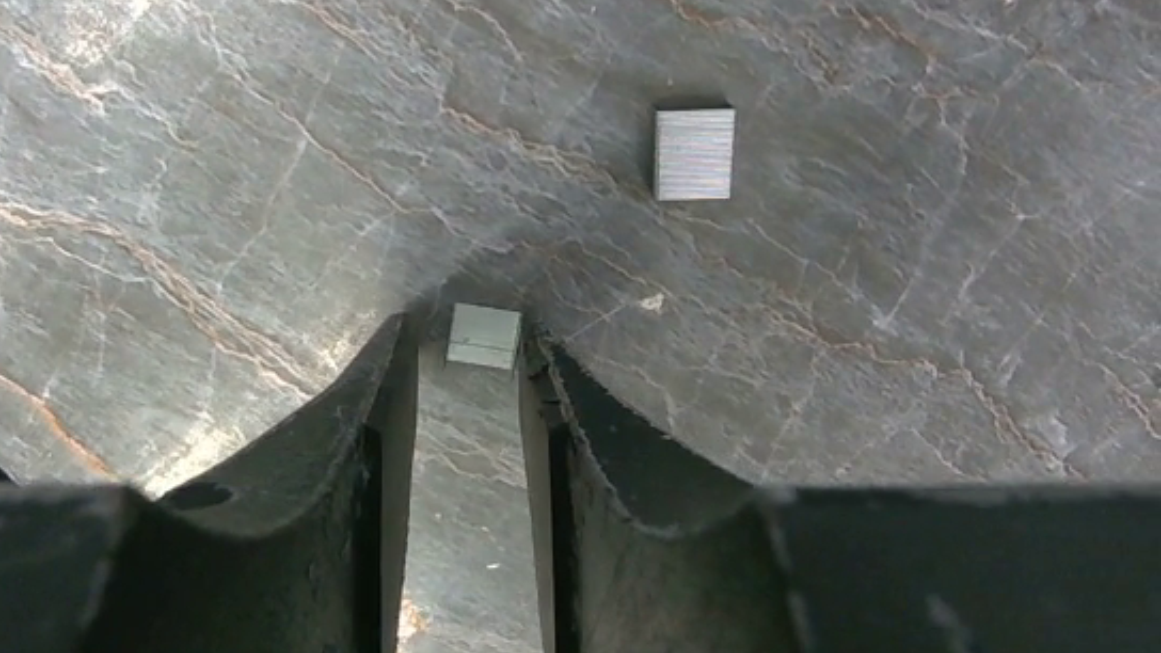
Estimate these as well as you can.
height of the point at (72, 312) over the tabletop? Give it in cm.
0.0 cm
